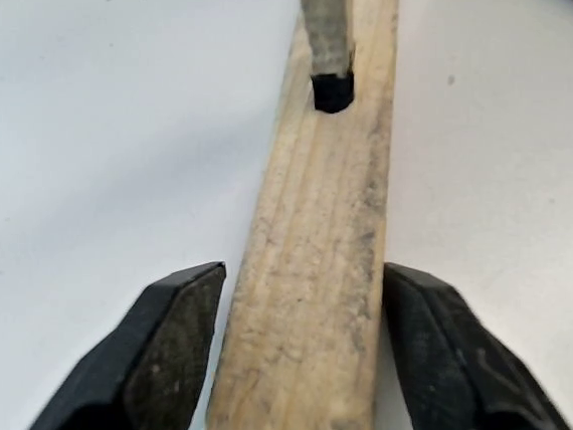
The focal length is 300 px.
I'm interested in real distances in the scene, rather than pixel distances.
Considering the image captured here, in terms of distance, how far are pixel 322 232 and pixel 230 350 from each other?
0.134 ft

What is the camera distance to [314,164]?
0.323ft

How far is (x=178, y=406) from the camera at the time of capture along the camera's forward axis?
6.5 cm

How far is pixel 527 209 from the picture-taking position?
0.324 feet

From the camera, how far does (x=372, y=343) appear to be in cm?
7.4

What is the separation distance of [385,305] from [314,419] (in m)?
0.036

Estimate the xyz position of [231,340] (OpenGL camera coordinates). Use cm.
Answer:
(-1.5, -3.4, -7.9)

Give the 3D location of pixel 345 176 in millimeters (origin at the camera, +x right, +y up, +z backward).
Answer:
(18, 12, -95)

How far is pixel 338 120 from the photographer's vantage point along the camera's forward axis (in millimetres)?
103

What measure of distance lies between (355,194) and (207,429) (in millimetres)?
73

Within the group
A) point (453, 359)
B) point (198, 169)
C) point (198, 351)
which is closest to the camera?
point (453, 359)

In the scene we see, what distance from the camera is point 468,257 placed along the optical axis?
95 millimetres

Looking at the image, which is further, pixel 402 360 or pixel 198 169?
pixel 198 169

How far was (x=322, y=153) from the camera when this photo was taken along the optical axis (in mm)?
99

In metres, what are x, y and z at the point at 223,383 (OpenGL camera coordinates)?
(-0.016, -0.043, -0.074)

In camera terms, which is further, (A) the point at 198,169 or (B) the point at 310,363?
(A) the point at 198,169

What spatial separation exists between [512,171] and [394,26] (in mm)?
66

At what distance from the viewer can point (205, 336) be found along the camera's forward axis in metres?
0.079

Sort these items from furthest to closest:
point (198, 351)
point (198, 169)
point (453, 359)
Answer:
1. point (198, 169)
2. point (198, 351)
3. point (453, 359)

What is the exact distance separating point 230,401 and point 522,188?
11.2 centimetres

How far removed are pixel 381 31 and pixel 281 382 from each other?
12.1 centimetres

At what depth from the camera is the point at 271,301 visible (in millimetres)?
82

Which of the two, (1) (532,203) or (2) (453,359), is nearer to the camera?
(2) (453,359)
